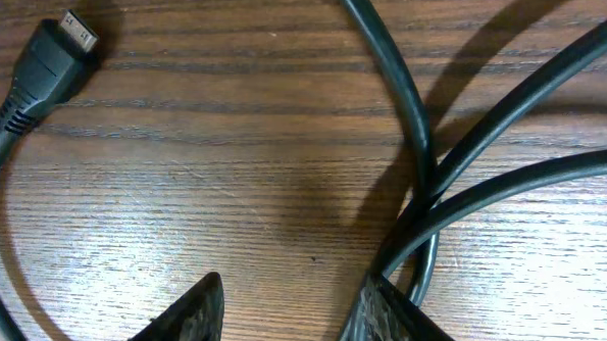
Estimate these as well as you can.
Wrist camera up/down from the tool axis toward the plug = up
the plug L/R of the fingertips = left
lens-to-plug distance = 0.094 m
